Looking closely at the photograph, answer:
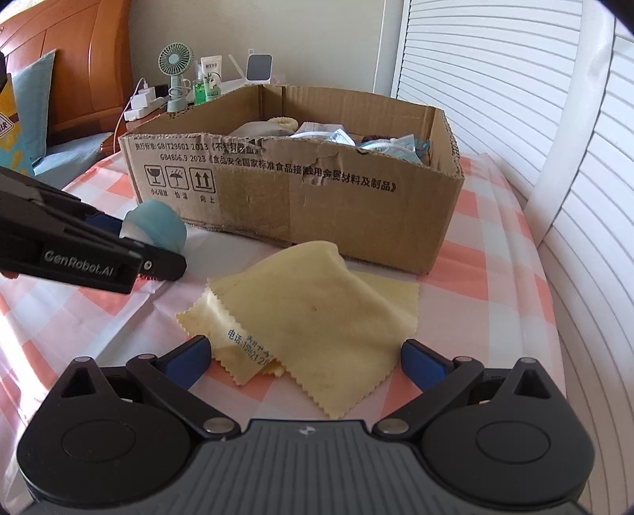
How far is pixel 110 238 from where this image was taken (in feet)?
0.368

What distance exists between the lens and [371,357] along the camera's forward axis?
144 mm

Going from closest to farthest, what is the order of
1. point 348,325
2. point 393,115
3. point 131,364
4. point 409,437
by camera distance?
1. point 409,437
2. point 131,364
3. point 348,325
4. point 393,115

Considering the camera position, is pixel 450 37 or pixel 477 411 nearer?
pixel 477 411

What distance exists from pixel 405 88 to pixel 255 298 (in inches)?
35.36

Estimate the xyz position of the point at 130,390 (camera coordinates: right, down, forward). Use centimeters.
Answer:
(-5.5, 3.7, 7.4)

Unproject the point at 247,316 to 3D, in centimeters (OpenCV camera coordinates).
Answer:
(-2.7, 2.0, 13.0)

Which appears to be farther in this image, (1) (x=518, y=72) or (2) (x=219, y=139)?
(1) (x=518, y=72)

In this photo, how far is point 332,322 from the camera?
140mm

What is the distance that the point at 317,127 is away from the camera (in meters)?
0.287

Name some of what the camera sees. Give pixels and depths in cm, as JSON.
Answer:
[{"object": "yellow cloth", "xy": [317, 312], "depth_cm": 13.5}]

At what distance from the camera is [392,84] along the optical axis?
32.17 inches

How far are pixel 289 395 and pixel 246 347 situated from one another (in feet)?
0.103

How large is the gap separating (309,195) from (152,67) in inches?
40.44

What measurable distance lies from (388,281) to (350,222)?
0.146 ft

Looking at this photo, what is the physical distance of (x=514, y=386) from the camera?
2.44 inches

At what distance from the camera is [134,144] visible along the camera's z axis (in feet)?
0.608

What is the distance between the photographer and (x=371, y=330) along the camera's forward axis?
14.7 cm
